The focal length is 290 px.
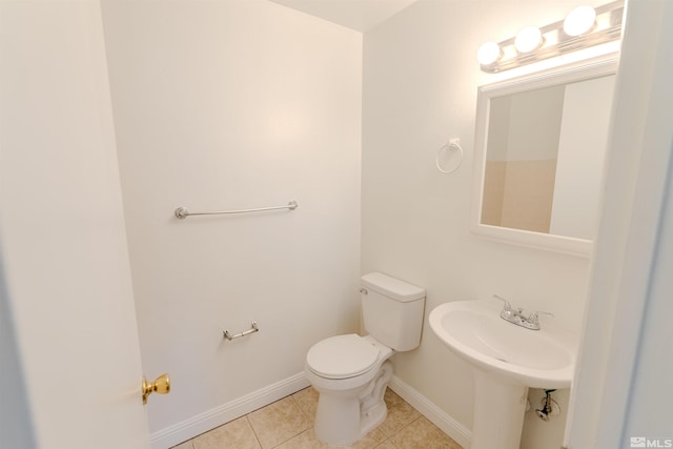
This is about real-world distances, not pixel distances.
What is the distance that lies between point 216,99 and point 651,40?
1.63 m

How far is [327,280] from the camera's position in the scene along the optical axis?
6.81ft

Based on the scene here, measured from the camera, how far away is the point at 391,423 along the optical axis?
69.4 inches

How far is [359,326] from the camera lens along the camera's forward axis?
228 cm

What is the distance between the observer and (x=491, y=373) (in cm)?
103

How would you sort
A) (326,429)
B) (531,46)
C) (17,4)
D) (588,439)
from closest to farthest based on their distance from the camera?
(17,4)
(588,439)
(531,46)
(326,429)

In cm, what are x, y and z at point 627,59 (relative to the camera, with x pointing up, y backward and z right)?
(17, -30, 30)

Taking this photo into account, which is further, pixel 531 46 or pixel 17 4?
pixel 531 46

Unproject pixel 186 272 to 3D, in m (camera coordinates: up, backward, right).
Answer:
(-0.26, -1.55, -0.79)

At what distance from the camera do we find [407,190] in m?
1.79

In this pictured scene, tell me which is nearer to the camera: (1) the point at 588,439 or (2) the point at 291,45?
(1) the point at 588,439

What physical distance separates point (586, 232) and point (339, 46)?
1686mm

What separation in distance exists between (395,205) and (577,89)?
102cm

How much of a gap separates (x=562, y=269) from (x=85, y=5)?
5.28ft

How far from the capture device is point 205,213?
61.3 inches

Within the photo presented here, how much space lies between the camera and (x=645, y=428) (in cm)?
31

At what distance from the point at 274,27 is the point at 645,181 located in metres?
1.85

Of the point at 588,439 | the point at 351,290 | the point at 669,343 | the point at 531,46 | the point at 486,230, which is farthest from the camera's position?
the point at 351,290

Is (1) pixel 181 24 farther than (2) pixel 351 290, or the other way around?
(2) pixel 351 290

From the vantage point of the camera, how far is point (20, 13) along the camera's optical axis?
0.23 metres

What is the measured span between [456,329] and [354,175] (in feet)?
3.95

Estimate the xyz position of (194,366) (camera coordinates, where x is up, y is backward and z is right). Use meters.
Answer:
(-0.78, -1.62, -0.79)

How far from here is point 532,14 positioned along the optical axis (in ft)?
3.85
